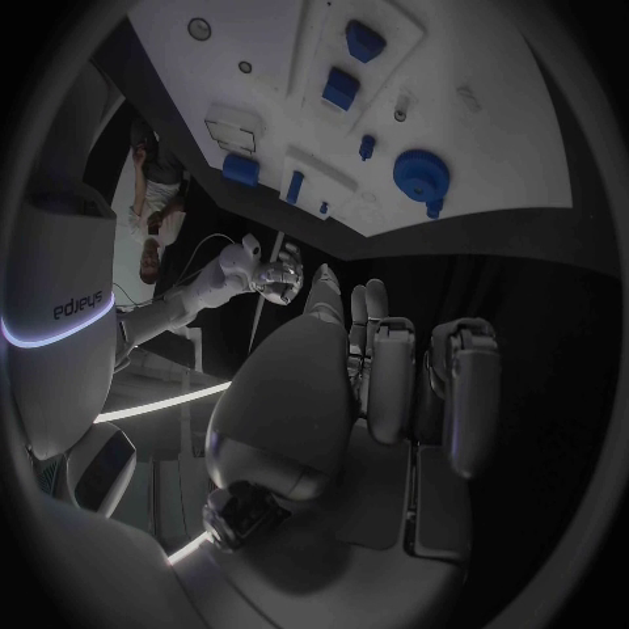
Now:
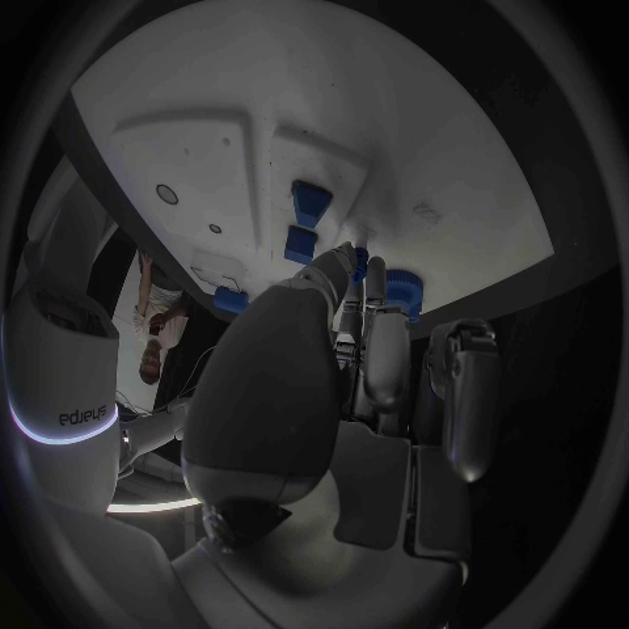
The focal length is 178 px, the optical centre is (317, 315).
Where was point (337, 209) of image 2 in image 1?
[386, 60]
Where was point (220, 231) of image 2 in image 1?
[251, 70]
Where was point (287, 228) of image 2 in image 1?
[329, 70]
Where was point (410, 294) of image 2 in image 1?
[436, 183]
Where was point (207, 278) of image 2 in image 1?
[220, 137]
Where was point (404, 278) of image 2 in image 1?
[434, 161]
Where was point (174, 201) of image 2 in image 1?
[206, 36]
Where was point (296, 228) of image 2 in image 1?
[339, 72]
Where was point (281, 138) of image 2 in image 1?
out of view
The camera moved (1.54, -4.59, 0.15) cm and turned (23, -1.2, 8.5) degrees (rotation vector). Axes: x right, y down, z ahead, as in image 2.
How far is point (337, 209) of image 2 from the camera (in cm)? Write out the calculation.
Same point in image 1: (386, 60)
Lens distortion: too large to triangulate
Depth ≈ 10.4 cm
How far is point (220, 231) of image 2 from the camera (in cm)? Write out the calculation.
Same point in image 1: (251, 70)
Lens distortion: too large to triangulate
Depth ≈ 14.3 cm
